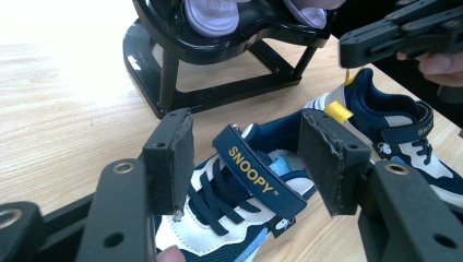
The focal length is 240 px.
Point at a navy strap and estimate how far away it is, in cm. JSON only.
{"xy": [280, 199], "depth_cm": 16.4}
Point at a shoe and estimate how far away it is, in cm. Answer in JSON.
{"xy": [251, 190], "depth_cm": 16.4}
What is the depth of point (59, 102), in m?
0.261
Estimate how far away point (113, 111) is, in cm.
27.3
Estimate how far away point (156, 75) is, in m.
0.315
